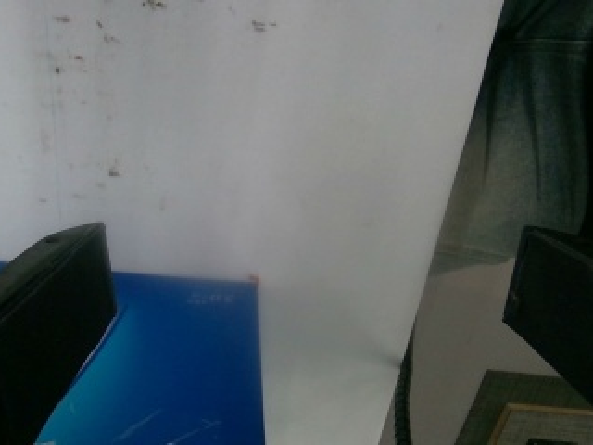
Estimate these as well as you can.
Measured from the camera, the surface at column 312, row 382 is 37 cm away.
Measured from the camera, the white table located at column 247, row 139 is 29 cm away.
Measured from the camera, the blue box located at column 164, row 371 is 22 cm away.
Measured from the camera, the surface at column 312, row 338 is 35 cm away.
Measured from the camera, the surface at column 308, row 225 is 32 cm away.
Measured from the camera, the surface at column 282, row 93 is 28 cm away.
